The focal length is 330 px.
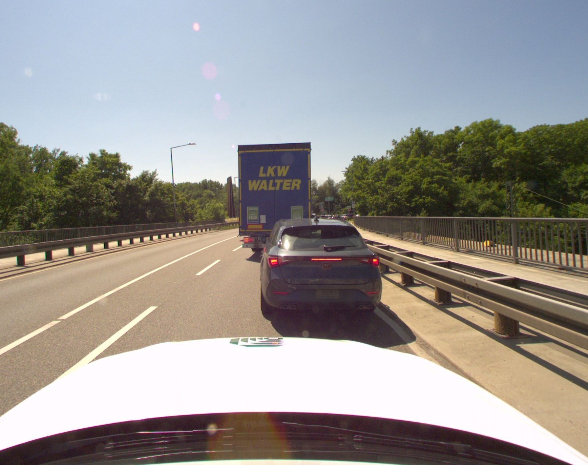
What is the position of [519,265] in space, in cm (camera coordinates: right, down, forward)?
(458, 65, 755)

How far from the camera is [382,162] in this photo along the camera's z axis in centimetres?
5110

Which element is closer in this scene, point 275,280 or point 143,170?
point 275,280

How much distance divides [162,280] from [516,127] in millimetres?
70334

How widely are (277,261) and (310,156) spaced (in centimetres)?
744

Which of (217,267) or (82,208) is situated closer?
(217,267)

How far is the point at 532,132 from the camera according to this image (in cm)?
6346

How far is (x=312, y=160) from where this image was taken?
454 inches

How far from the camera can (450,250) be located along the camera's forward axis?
34.0ft

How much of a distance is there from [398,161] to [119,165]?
39.4 meters

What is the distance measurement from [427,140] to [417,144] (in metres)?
1.88

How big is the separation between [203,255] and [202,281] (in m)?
5.25

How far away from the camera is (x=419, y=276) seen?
210 inches

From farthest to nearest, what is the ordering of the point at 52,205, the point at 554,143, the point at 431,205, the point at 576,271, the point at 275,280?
the point at 554,143, the point at 431,205, the point at 52,205, the point at 576,271, the point at 275,280

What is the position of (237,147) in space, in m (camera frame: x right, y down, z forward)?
(-2.06, -2.99, 11.41)

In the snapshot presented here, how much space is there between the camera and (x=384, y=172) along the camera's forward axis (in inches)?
2009

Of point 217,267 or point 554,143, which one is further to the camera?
point 554,143

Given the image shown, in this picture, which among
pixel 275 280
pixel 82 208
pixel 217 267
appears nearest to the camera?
pixel 275 280

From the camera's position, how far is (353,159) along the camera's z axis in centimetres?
7215

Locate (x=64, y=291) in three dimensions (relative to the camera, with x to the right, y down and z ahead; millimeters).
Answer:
(-4760, 1228, 6326)

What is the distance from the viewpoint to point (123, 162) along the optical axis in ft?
107

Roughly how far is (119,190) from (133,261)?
897 inches

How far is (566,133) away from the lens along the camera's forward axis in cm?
5832
